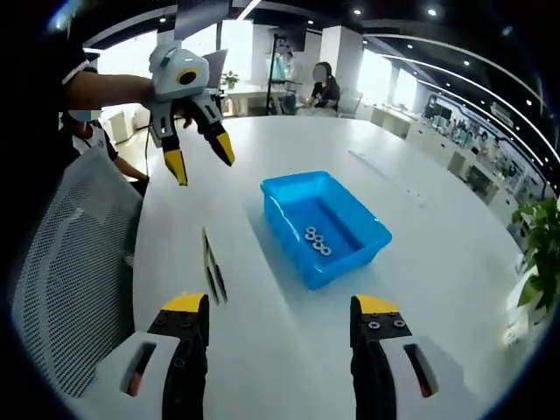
Estimate the real-world distance between the spot at pixel (x=131, y=234) and the tweezers at (x=211, y=264). Use metres. -> 0.181 meters.
If I drew a straight line from the container at (x=326, y=223) to the spot at pixel (x=336, y=59), how long would it be in metres? -> 4.282 meters.
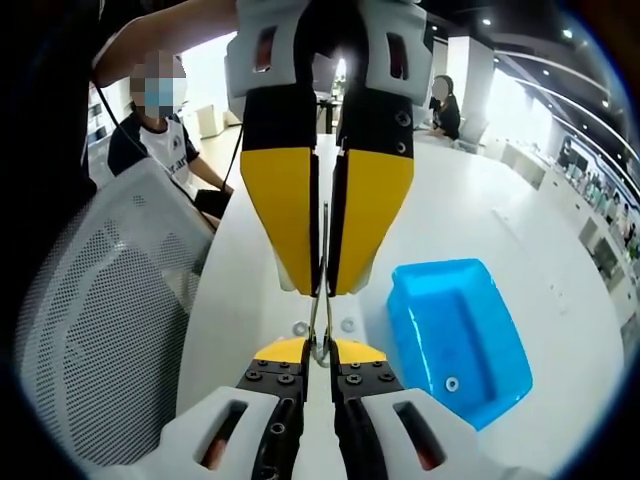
Estimate the real-world distance between the spot at pixel (x=427, y=291) and the spot at pixel (x=344, y=308). Use metres. -> 0.096 meters.
If I drew a straight line from the spot at pixel (x=384, y=348) to the spot at pixel (x=278, y=219), how long would it be in metres? -> 0.179 meters.
